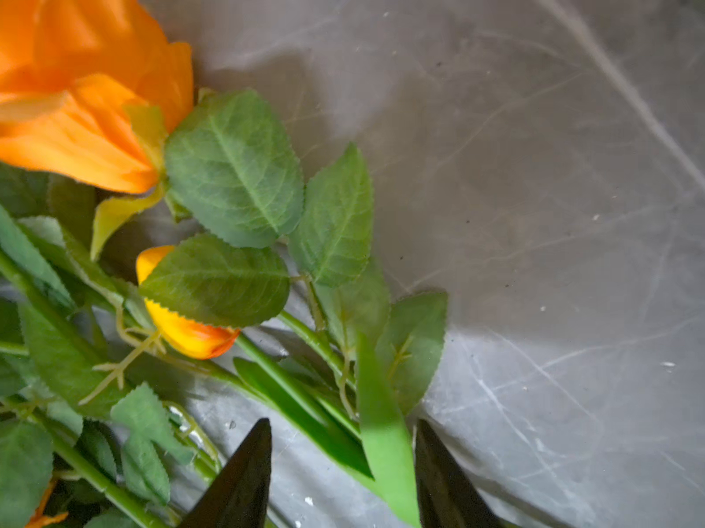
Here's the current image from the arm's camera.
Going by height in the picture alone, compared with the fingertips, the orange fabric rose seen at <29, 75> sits higher.
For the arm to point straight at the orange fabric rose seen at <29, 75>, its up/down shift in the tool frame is 9.4 cm up.
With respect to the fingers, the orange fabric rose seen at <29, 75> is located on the left.
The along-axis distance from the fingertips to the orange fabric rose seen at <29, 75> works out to 2.3 cm.
